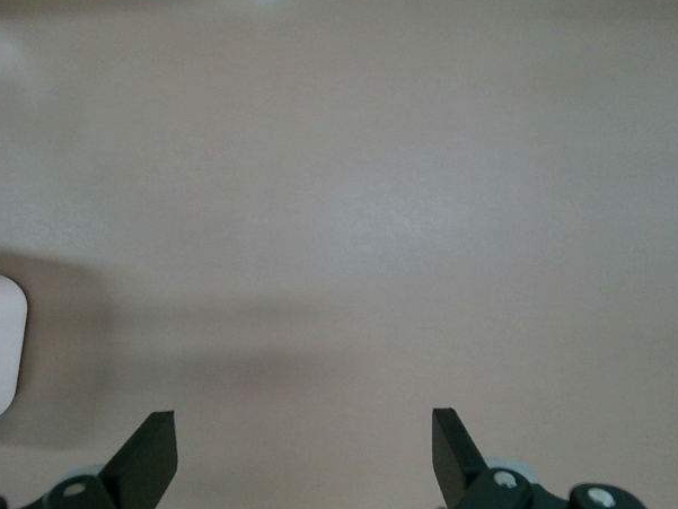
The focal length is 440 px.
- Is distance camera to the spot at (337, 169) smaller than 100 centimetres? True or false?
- True
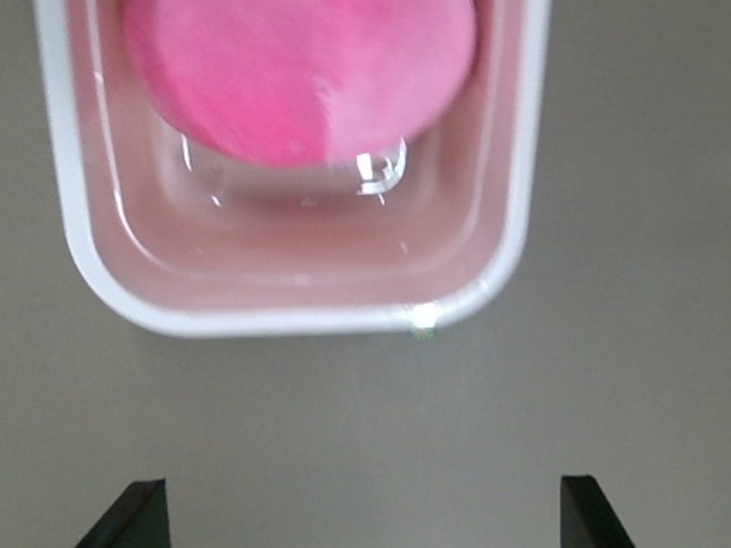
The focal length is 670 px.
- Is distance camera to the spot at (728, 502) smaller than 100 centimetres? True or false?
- True
